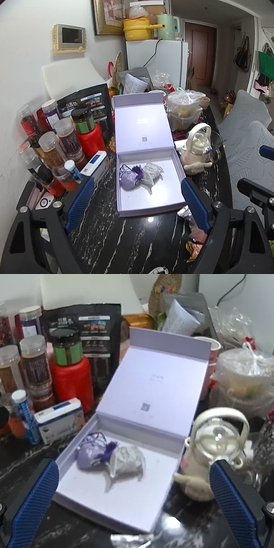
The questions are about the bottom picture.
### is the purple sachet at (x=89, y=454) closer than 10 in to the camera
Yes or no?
No

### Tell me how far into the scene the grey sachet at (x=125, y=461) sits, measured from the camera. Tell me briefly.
Its depth is about 16.8 in.

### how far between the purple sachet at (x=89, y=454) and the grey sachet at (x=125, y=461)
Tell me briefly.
Best guess: 3.1 in.

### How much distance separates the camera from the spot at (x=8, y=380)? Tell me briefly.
17.3 in or so.

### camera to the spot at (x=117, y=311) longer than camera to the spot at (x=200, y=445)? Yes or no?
Yes

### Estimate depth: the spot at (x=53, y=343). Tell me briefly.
Roughly 18.5 in.

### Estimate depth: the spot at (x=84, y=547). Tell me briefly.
Estimated at 13.3 in.

